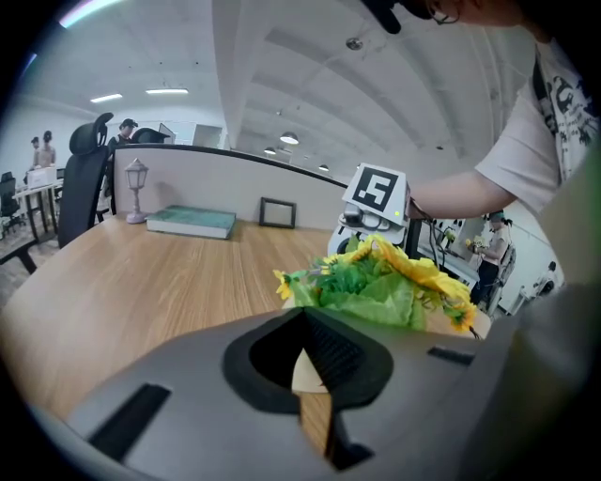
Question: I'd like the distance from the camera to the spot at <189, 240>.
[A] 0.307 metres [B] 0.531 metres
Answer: [A] 0.307 metres

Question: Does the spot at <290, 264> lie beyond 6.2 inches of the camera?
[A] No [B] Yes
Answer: [B] Yes

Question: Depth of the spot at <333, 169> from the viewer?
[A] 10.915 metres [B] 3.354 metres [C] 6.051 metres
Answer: [C] 6.051 metres

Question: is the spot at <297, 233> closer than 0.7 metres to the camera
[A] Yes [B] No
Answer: [A] Yes

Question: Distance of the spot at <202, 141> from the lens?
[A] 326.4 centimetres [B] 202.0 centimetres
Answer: [A] 326.4 centimetres

